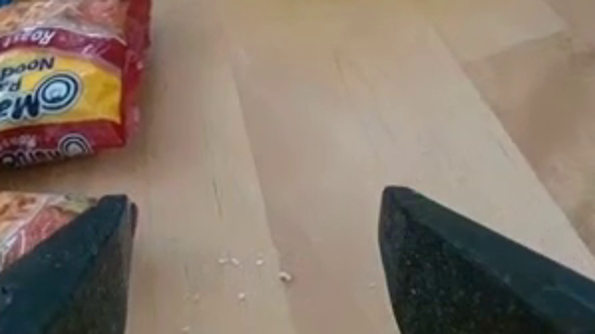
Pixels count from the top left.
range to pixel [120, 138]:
28.0 cm
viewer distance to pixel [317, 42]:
31.6 cm
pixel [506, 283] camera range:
7.6 cm
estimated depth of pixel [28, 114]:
27.7 cm
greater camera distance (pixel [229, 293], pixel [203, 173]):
pixel [203, 173]
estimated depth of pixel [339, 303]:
22.2 cm
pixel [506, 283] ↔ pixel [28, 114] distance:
25.1 cm
